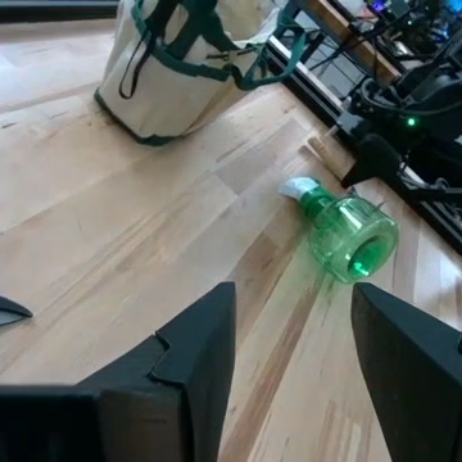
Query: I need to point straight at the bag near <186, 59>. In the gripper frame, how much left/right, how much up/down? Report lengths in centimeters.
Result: left: 7.2 centimeters; up: 7.5 centimeters
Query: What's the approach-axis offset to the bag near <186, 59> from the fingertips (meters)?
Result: 0.289 meters
